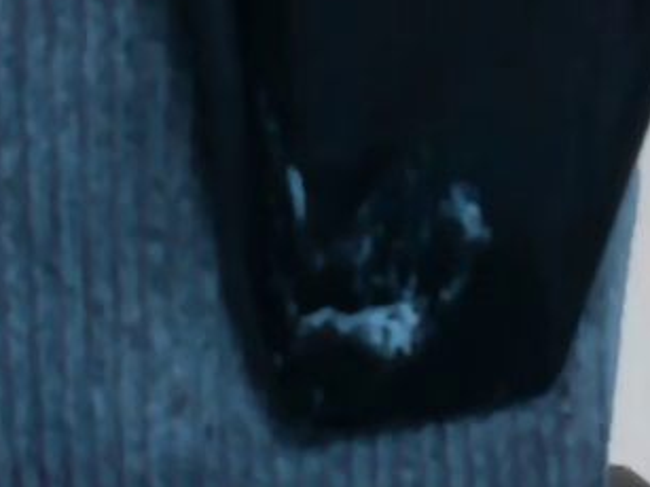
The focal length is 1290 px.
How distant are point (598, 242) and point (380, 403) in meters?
0.020

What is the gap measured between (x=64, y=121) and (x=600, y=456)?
1.95 inches

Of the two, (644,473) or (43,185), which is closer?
(43,185)

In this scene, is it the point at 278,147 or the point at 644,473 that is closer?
the point at 278,147

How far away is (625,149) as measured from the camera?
95 mm

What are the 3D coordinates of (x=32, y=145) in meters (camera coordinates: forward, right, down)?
(0.094, -0.021, -0.007)

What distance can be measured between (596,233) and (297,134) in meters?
0.024

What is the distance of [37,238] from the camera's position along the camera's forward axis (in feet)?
0.316

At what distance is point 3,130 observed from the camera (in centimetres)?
9.4

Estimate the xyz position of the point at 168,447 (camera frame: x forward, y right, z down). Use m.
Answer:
(0.102, -0.012, 0.016)

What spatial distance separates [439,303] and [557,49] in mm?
20

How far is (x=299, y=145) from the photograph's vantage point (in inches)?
3.66

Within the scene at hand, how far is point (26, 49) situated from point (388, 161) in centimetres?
2.7

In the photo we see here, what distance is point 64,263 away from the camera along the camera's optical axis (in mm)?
97

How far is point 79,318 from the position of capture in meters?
0.098

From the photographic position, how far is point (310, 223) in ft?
0.312

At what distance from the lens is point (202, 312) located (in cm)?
10.0

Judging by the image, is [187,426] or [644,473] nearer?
[187,426]

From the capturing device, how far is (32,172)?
3.73 inches

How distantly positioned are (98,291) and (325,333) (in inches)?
0.70

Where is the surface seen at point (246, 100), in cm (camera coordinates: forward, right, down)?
(9.2, -0.6, -1.0)
